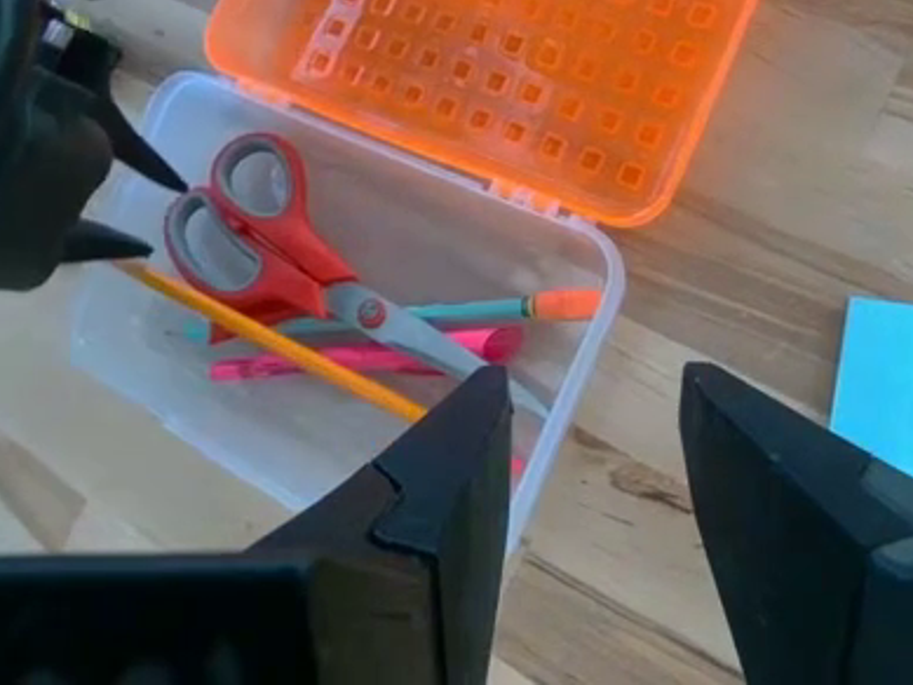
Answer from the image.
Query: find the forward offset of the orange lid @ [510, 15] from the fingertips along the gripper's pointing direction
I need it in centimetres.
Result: 24.2 cm.
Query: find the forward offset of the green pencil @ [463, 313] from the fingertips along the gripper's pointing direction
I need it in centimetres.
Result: 17.6 cm.
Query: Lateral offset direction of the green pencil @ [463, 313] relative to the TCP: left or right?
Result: Left.
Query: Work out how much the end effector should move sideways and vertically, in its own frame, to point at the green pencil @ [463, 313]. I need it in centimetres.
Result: 3.9 cm to the left / 6.6 cm down.
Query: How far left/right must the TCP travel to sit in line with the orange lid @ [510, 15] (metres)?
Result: 0.022 m to the left.
